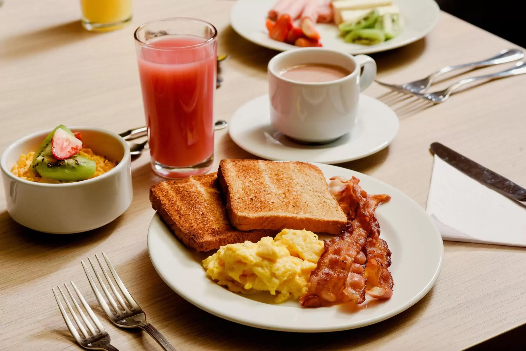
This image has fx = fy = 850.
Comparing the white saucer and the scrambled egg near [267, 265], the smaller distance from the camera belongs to the scrambled egg.
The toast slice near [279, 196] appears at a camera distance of 29.1 inches.
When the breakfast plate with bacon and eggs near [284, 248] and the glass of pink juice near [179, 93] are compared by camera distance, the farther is the glass of pink juice.
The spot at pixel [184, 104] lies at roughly 31.0 inches from the camera.
